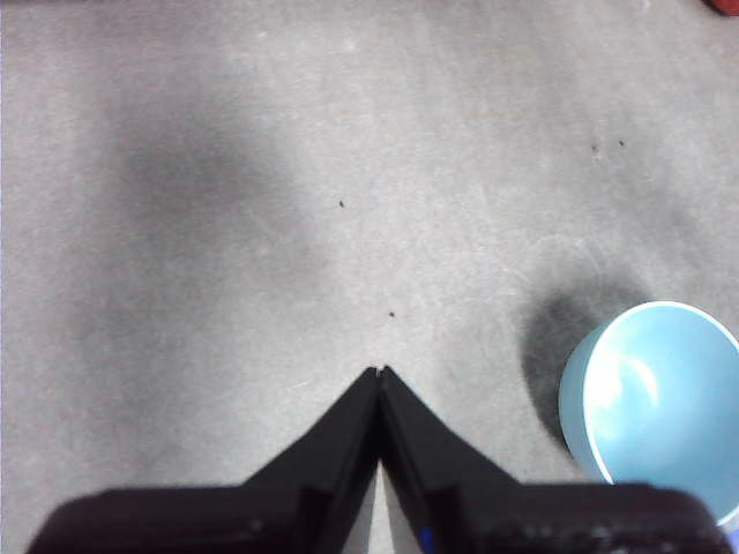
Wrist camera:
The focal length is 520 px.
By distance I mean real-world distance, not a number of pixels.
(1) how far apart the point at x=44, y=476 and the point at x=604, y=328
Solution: Roughly 11.3 inches.
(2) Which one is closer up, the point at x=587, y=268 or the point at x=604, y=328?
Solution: The point at x=604, y=328.
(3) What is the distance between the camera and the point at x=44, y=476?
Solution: Roughly 9.6 inches.
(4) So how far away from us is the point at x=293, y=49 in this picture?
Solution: Roughly 12.8 inches.
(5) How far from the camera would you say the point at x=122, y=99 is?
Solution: Roughly 11.5 inches.
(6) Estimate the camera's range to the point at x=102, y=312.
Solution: Roughly 10.5 inches.
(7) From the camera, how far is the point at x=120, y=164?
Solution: Roughly 11.2 inches.
